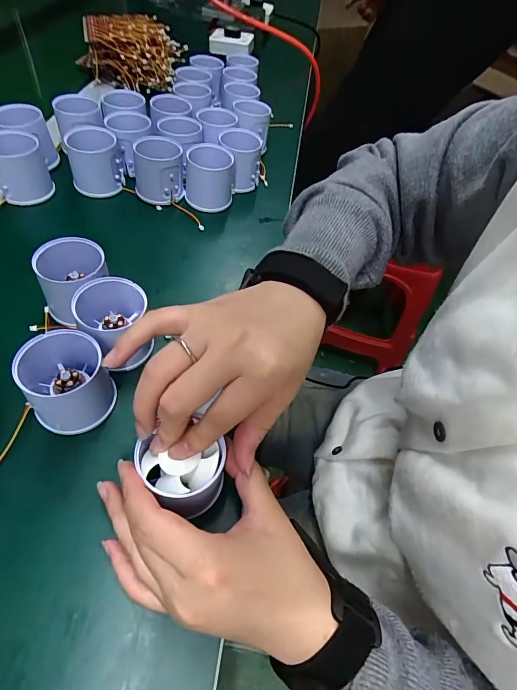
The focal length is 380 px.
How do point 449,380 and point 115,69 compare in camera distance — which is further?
point 115,69

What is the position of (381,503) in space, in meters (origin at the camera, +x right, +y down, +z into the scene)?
(0.120, 0.155, 0.370)

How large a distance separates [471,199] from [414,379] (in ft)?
0.424

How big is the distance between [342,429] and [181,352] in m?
0.289

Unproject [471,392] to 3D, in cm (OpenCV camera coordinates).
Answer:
(12.6, 2.8, 22.4)

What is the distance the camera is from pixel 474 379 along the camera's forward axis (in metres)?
0.224

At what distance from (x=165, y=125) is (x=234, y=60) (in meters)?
0.271

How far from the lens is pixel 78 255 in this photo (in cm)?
30.9

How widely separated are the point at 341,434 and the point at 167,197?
1.085ft

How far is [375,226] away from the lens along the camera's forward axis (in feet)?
0.966

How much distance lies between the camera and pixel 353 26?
198.5 cm

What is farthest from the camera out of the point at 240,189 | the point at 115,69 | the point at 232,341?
the point at 115,69

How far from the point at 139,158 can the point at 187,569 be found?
0.391 metres

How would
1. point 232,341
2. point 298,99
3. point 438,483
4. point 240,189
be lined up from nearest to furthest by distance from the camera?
1. point 232,341
2. point 438,483
3. point 240,189
4. point 298,99

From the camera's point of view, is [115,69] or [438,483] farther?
[115,69]

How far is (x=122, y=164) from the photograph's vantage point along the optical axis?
17.63 inches

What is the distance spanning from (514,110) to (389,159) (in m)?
0.094

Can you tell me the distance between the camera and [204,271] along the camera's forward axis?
0.386m

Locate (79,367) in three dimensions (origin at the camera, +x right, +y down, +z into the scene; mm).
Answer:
(-134, 17, 285)

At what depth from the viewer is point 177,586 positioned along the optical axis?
0.178m

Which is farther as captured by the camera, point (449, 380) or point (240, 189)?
point (240, 189)

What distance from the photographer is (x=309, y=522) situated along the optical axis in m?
0.447

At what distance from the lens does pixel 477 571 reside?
0.197 meters
